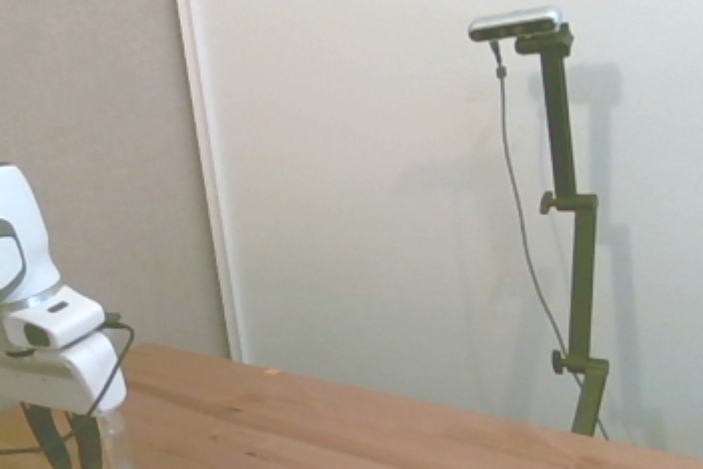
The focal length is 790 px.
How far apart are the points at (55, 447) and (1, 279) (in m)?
0.254
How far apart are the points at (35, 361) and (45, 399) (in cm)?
4.2
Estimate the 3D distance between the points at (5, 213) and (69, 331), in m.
0.124
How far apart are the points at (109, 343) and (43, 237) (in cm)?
12.2
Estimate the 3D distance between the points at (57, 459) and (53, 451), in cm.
1.1
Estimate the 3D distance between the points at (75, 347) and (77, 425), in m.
0.103
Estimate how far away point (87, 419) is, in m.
0.797
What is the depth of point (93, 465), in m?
0.817
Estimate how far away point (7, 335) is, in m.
0.760
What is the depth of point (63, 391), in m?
0.780
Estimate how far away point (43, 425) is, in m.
0.853
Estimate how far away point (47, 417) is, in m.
0.857
